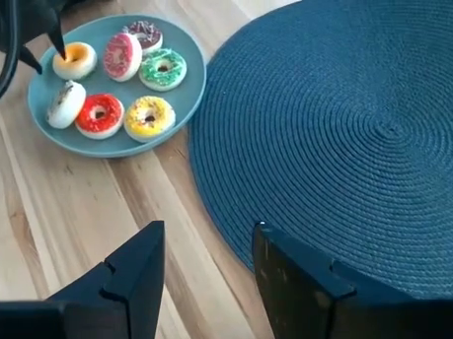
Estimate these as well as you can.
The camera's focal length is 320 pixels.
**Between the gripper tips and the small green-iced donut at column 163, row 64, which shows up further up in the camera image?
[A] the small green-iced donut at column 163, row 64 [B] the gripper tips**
A

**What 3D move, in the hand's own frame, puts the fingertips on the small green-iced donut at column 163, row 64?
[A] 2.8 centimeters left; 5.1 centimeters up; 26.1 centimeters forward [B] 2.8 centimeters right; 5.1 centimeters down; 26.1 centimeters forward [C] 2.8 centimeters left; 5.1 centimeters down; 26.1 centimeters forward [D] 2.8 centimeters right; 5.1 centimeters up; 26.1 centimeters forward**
A

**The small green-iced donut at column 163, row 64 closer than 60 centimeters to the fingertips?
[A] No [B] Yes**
B

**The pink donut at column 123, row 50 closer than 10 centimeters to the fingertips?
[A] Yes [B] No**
B

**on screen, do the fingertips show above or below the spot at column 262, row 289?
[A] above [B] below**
A

